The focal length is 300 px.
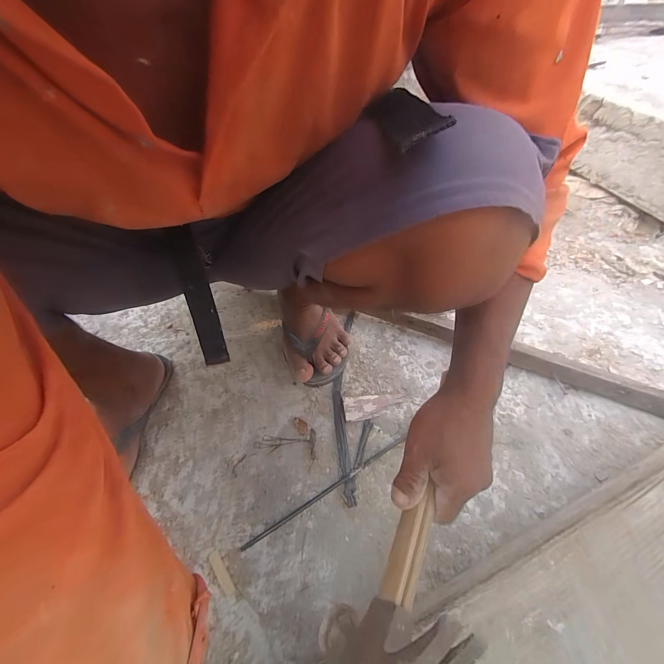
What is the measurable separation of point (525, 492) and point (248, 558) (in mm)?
363

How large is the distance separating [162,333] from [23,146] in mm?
472

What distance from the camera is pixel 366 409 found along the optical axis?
464mm

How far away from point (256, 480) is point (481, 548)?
0.961 feet

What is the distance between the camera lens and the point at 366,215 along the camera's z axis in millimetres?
175

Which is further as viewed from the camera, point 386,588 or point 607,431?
point 607,431

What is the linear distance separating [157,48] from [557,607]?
460 mm

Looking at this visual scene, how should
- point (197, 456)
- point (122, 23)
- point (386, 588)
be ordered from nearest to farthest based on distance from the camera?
point (122, 23)
point (386, 588)
point (197, 456)

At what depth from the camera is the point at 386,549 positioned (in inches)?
14.37

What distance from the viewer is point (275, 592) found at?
342 millimetres

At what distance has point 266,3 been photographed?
0.365 ft

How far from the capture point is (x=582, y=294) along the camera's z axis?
613 millimetres

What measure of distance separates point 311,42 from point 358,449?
0.42 meters

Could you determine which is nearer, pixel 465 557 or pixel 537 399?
pixel 465 557

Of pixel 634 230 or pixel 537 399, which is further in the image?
pixel 634 230

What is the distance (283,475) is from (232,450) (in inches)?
3.26

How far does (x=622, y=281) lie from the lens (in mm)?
627

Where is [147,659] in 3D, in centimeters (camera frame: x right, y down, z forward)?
(-9.9, 17.5, 16.2)

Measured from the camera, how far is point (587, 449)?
17.11 inches

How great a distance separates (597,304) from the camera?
1.952 feet

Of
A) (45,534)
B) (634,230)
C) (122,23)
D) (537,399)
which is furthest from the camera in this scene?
(634,230)

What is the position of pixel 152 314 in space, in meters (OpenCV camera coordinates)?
(-0.345, -0.034, 0.585)

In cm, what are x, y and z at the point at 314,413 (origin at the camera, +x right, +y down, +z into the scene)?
(-2.7, 12.5, 46.8)
